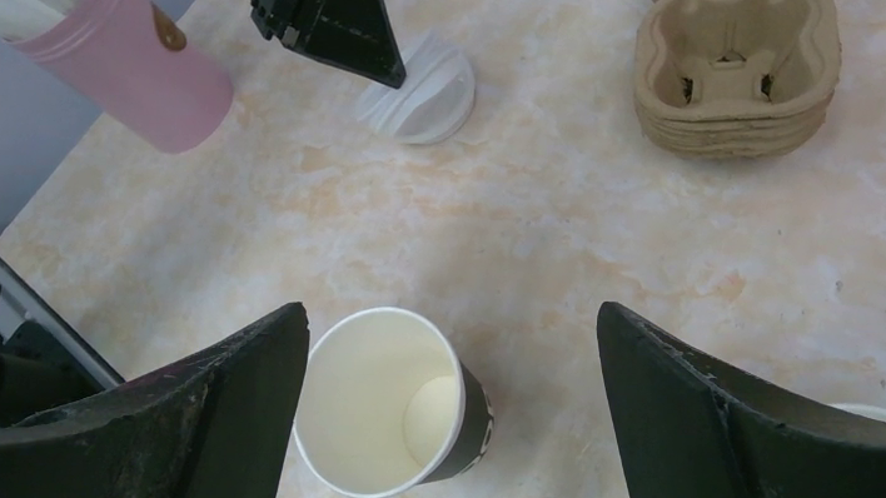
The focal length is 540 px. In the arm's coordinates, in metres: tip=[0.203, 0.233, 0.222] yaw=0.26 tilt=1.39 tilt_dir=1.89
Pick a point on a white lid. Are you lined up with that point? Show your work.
White lid: at (417, 113)
Going straight down, the gripper lands at: (569, 434)
Error right in the picture ≈ -0.082 m
Error up in the picture ≈ 0.221 m
Picture right, in the arm's axes = (cos(yaw), sin(yaw)) = (cos(0.26), sin(0.26)) = (0.966, 0.257)
Picture up, in the arm's axes = (-sin(yaw), cos(yaw)) = (-0.257, 0.966)
Move = error right · picture right + error up · picture up = -0.082 · (0.966, 0.257) + 0.221 · (-0.257, 0.966) = (-0.136, 0.192) m
Target = tip + move = (0.203, 0.233) + (-0.136, 0.192) = (0.067, 0.425) m
Length of the move = √((-0.136)² + 0.192²) = 0.235 m
Lined up (within 0.02 m)? 0.235 ≥ 0.02, so no
